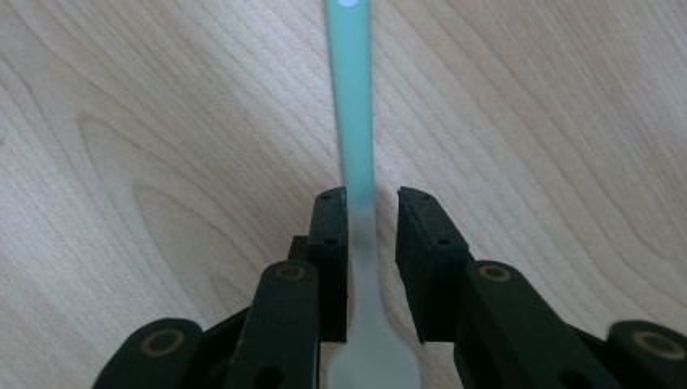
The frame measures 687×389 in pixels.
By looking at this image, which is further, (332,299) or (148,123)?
(148,123)

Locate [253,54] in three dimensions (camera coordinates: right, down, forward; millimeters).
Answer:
(-30, -47, 119)

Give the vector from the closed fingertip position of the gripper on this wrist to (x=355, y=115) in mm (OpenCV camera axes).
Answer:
(-5, -33, 6)

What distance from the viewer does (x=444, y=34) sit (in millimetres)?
123

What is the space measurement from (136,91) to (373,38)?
0.269ft

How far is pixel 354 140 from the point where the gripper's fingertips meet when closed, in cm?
2.6

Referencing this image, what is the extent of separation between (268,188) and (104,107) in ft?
0.20

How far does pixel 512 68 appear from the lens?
12.5 cm

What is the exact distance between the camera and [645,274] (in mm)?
132

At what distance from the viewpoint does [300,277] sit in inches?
2.67

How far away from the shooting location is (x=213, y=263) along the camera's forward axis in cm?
12.1

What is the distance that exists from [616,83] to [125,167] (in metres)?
0.18

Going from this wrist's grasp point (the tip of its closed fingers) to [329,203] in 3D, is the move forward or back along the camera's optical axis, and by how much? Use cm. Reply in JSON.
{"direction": "back", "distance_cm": 2.3}

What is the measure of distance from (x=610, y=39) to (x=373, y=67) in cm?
8.8

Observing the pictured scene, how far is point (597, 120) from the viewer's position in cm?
12.8

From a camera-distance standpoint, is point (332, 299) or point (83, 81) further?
point (83, 81)

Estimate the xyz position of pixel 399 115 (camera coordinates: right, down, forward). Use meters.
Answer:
(0.020, -0.027, 0.123)

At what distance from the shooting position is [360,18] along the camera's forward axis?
11.5cm

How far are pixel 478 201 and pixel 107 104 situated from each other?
0.13 m

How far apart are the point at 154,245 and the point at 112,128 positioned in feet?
0.14

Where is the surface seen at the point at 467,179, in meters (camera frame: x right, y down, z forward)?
(0.045, -0.005, 0.126)

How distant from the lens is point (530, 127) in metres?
0.13

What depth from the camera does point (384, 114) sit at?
12.3 cm

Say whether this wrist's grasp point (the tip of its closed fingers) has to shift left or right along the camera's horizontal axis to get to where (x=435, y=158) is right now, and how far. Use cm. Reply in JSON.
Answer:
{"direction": "right", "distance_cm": 2.4}
